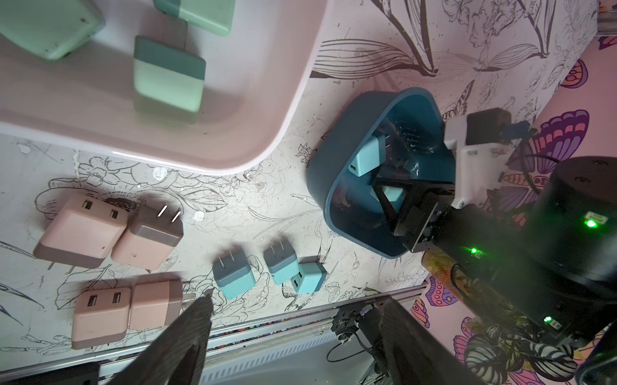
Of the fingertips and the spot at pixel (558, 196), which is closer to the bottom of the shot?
The fingertips

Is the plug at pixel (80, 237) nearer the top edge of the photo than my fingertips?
Yep

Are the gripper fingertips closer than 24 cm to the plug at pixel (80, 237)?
Yep

